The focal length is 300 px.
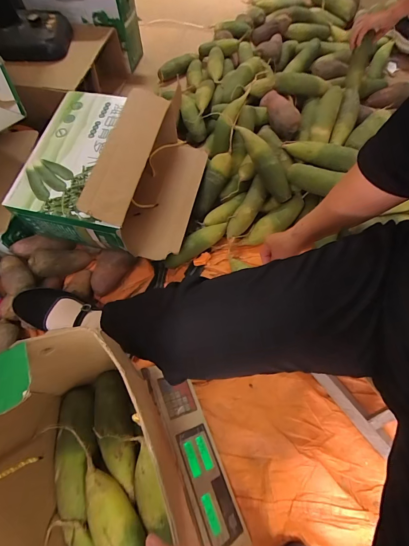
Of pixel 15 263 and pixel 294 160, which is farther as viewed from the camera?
pixel 294 160

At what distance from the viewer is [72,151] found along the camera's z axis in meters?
0.651

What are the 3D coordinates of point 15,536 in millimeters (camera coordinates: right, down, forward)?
(-209, 289, 331)

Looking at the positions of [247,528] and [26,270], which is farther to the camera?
[26,270]

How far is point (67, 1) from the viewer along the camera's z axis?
39.23 inches

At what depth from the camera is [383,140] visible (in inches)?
13.80

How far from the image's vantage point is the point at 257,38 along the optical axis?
111.9cm

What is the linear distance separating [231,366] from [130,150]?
516 mm

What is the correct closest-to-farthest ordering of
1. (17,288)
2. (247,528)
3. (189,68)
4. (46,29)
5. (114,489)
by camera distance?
(114,489) < (247,528) < (17,288) < (46,29) < (189,68)

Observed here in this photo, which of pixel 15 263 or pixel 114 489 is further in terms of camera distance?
pixel 15 263

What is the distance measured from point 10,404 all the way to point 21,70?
3.265ft

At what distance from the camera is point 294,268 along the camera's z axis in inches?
13.83

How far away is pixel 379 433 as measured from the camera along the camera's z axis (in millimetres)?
573

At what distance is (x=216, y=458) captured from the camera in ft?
1.881

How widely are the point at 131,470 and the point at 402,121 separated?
0.541m

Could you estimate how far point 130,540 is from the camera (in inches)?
14.20

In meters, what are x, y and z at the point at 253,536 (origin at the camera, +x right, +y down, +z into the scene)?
(0.085, 0.455, 0.525)

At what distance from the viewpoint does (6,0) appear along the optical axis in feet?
2.917

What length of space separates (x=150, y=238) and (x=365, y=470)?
649 mm

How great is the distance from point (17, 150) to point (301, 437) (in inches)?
37.66

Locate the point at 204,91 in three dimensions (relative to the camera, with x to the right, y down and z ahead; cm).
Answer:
(0.1, -55.5, 89.1)

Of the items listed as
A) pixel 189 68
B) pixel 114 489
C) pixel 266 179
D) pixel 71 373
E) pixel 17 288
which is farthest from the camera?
pixel 189 68

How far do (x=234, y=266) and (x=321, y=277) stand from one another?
404 mm
